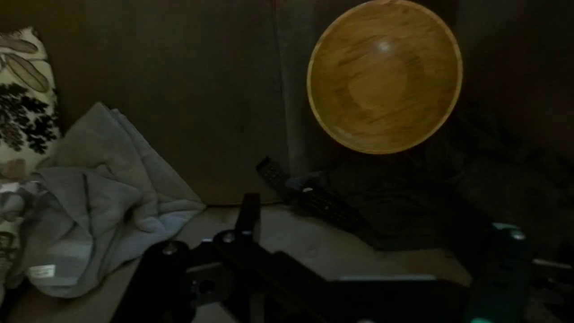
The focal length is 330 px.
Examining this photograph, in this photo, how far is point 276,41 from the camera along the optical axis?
2.419 feet

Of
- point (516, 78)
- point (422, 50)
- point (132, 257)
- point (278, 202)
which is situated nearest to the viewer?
point (422, 50)

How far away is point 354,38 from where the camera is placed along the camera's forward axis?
673 mm

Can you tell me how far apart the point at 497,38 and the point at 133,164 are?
0.864 meters

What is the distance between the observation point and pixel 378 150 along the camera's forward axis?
2.137 feet

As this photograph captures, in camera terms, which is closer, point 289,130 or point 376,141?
point 376,141

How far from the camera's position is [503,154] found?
0.637 metres

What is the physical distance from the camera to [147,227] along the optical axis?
824mm

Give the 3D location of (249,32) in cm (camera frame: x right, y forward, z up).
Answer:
(-8.9, 73.5, 29.4)

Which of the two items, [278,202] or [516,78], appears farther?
[278,202]

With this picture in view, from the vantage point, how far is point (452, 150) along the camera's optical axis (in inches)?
25.58

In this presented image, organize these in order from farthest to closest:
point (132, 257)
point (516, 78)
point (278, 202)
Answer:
point (278, 202) → point (132, 257) → point (516, 78)

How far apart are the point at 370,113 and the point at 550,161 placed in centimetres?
36.9

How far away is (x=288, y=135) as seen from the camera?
809 mm

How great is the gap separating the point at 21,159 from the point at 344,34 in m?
0.735

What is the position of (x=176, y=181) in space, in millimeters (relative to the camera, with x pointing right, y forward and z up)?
(-289, 846, -46)

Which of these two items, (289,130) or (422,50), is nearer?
(422,50)

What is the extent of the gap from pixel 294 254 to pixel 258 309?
2.367 feet

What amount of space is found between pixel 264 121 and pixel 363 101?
240 millimetres

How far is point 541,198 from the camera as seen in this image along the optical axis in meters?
0.637

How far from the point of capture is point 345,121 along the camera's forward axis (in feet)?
2.323

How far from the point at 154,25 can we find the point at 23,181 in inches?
16.74

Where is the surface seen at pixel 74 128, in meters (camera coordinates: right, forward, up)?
(-0.498, 0.764, 0.081)
